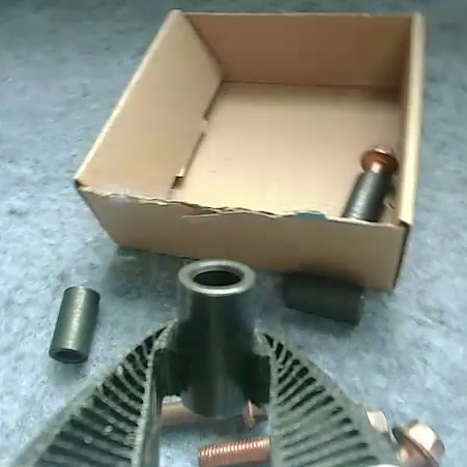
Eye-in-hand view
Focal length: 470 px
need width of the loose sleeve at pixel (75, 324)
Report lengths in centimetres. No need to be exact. approx. 2 centimetres
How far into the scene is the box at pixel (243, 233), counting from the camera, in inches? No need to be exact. approx. 9 inches
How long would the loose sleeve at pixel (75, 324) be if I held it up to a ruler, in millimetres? approx. 36 millimetres
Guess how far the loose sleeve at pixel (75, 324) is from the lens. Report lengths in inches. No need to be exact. approx. 9 inches
